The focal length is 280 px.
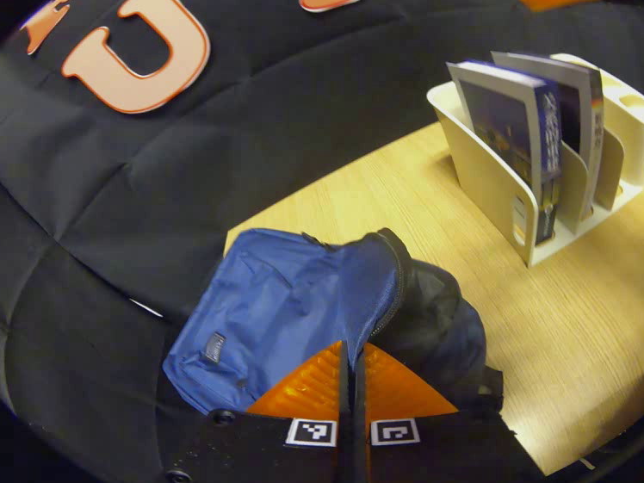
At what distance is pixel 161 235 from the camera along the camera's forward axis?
2.139ft

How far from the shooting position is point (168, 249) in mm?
673

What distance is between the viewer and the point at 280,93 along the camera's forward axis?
1.553ft

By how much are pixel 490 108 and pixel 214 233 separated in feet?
2.382

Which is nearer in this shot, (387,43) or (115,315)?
(387,43)

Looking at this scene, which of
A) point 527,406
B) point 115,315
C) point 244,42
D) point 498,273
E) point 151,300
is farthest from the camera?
point 151,300

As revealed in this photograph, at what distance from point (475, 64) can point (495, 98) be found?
0.062 meters

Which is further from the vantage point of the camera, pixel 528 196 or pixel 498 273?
pixel 498 273

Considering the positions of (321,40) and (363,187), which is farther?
(363,187)

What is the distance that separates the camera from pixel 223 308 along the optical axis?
0.408 meters

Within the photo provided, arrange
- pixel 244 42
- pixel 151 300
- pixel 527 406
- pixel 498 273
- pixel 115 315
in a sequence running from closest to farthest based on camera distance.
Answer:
pixel 527 406 → pixel 498 273 → pixel 244 42 → pixel 115 315 → pixel 151 300

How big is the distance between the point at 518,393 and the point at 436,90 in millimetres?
466

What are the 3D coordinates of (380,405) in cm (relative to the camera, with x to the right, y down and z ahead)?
(2.0, 6.7, 8.2)

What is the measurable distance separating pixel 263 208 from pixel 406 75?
0.524 m

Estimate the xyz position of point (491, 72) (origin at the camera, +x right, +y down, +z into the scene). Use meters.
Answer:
(0.164, -0.191, 0.186)

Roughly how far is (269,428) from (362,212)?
0.496m

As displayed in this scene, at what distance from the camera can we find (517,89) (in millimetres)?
161

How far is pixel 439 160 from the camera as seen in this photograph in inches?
20.12

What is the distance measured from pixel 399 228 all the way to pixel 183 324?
2.214ft

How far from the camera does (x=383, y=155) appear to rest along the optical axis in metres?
0.614

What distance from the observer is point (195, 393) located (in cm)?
28.5

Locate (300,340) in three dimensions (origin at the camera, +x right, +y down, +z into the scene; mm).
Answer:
(-27, 132, 304)

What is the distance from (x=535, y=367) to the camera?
0.207 m
